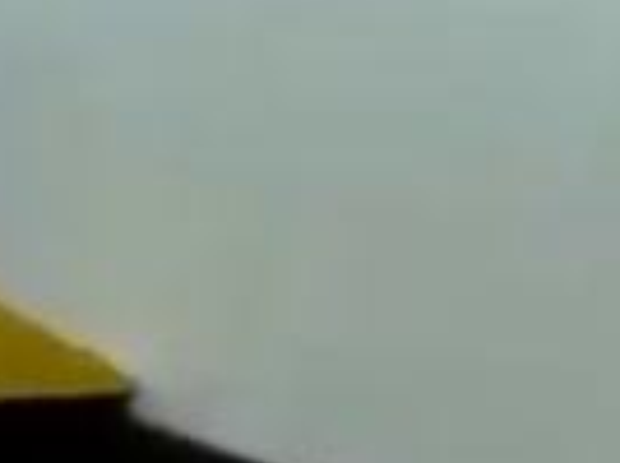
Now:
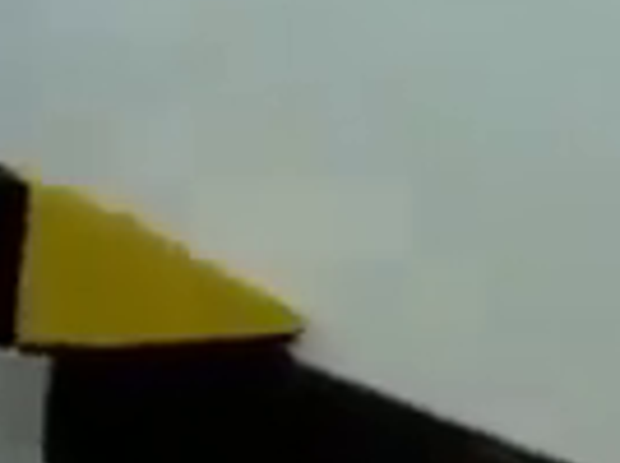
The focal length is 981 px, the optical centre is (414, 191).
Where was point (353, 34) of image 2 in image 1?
[190, 105]
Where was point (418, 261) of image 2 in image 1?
[243, 308]
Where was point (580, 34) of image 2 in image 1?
[383, 97]
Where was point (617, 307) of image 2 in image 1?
[416, 344]
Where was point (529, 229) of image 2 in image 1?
[338, 275]
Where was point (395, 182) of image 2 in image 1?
[224, 238]
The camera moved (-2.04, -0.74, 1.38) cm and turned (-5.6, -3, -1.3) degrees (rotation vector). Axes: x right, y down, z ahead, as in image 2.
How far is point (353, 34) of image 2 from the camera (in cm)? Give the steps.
Same point in image 1: (190, 105)
Lens distortion: small
With the camera's turn undone = (190, 105) rotated by (5.6, 3, 1.3) degrees = (244, 4)
Parallax in x = 244 − 353 = -109 px
Pixels from centre = 244 − 414 = -170 px
Depth = (focal length × move right − pixels from centre × move ahead) / parallax = (981 × (-2.04) − (-170) × 1.38) / (-109) = (-2001.24 − (-234.6)) / (-109) = -1766.64 / (-109) = 16.2 cm
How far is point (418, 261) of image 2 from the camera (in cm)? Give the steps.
Same point in image 1: (243, 308)
Lens distortion: small
With the camera's turn undone = (243, 308) rotated by (5.6, 3, 1.3) degrees = (295, 208)
Parallax in x = 295 − 418 = -123 px
Pixels from centre = 295 − 414 = -119 px
Depth = (focal length × move right − pixels from centre × move ahead) / parallax = (981 × (-2.04) − (-119) × 1.38) / (-123) = (-2001.24 − (-164.22)) / (-123) = -1837.02 / (-123) = 14.9 cm
